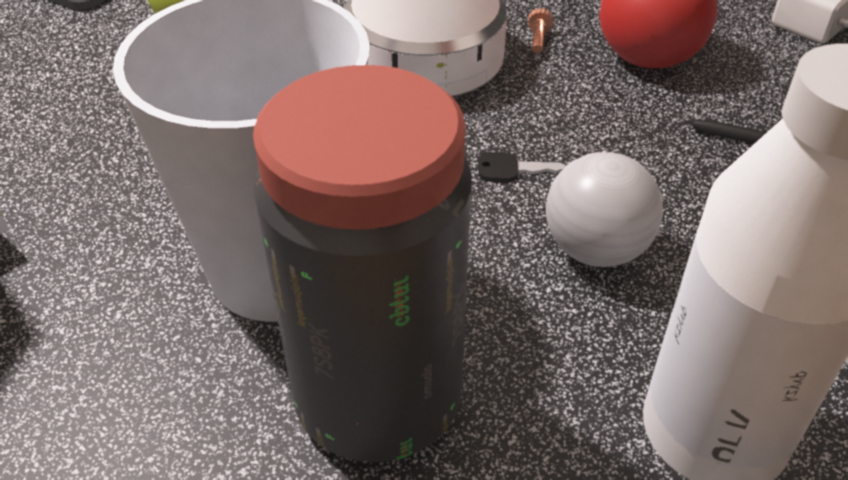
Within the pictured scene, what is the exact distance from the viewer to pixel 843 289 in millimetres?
216

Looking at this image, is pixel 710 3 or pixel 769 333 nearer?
pixel 769 333

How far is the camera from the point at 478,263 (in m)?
0.362

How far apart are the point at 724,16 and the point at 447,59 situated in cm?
18.8

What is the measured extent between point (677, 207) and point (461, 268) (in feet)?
0.572

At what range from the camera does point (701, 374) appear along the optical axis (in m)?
0.258

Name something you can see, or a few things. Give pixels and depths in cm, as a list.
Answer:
- ball [604,209]: 32.8 cm
- bolt [539,27]: 47.6 cm

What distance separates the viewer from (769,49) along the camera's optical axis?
47.9cm

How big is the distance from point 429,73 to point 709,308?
0.225 metres

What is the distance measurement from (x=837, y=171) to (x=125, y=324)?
259 millimetres

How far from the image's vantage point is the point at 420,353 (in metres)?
0.254

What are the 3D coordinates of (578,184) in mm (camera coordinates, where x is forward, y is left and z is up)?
(334, -60, 22)

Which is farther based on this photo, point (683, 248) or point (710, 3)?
point (710, 3)

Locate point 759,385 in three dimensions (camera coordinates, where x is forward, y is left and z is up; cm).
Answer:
(24.7, -9.6, -4.2)

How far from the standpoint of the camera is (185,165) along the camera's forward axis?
27.4cm

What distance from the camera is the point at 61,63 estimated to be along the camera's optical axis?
470mm

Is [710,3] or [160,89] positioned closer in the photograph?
[160,89]

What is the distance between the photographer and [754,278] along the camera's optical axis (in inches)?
8.81
